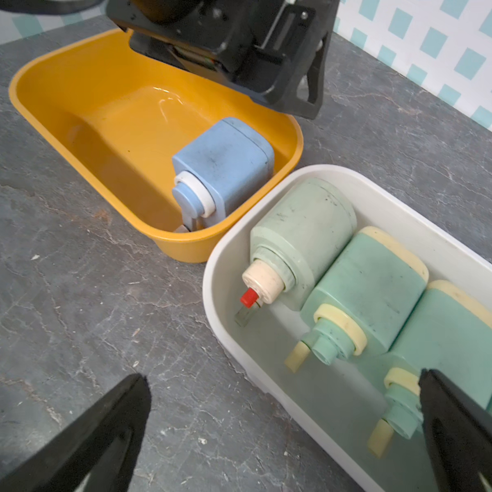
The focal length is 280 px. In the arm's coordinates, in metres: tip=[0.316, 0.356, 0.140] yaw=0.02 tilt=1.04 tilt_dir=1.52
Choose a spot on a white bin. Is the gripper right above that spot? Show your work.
White bin: at (326, 397)
Where the gripper would land: (262, 412)
Gap right in the picture ≈ 0.047 m
Gap up in the picture ≈ 0.010 m
Picture right, in the arm's axes = (cos(yaw), sin(yaw)) = (cos(0.02), sin(0.02)) = (1.000, 0.020)
Picture up, in the arm's axes = (-sin(yaw), cos(yaw)) = (-0.020, 1.000)
Move = gap right × picture right + gap up × picture up = 0.047 × (1.000, 0.020) + 0.010 × (-0.020, 1.000) = (0.047, 0.011) m
Target = tip + move = (0.316, 0.356) + (0.047, 0.011) = (0.363, 0.367) m
Distance to move = √(0.047² + 0.011²) = 0.048 m
Lined up (within 0.02 m)? 0.048 ≥ 0.02, so no
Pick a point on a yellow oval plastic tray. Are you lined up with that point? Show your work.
Yellow oval plastic tray: at (116, 108)
Where the gripper would land: (262, 412)
Gap right in the picture ≈ -0.182 m
Gap up in the picture ≈ 0.279 m
Picture right, in the arm's axes = (cos(yaw), sin(yaw)) = (cos(0.02), sin(0.02)) = (1.000, 0.020)
Picture up, in the arm's axes = (-sin(yaw), cos(yaw)) = (-0.020, 1.000)
Move = gap right × picture right + gap up × picture up = -0.182 × (1.000, 0.020) + 0.279 × (-0.020, 1.000) = (-0.188, 0.275) m
Target = tip + move = (0.316, 0.356) + (-0.188, 0.275) = (0.128, 0.631) m
Distance to move = √((-0.188)² + 0.275²) = 0.333 m
Lined up (within 0.02 m)? 0.333 ≥ 0.02, so no
